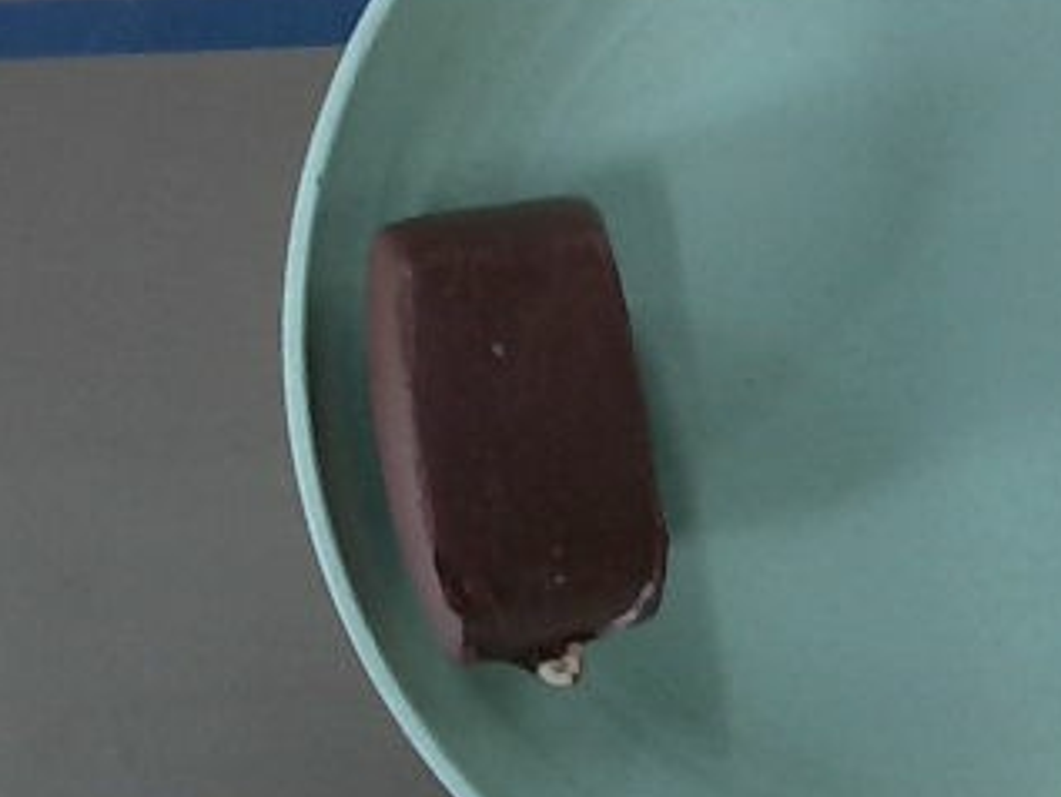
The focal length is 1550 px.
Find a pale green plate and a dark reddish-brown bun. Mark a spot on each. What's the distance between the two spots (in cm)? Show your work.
Pale green plate: at (1052, 329), depth ≈ 24.7 cm
Dark reddish-brown bun: at (510, 437), depth ≈ 21.1 cm
Offset in the image plane ≈ 8.7 cm
Depth offset = 24.7 - 21.1 = 3.6 cm
Distance = √(offset in the image plane² + depth offset²) = √(8.7² + 3.6²) = 9.4 cm
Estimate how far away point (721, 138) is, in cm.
24.8
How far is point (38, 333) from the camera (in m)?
0.254
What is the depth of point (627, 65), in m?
0.248
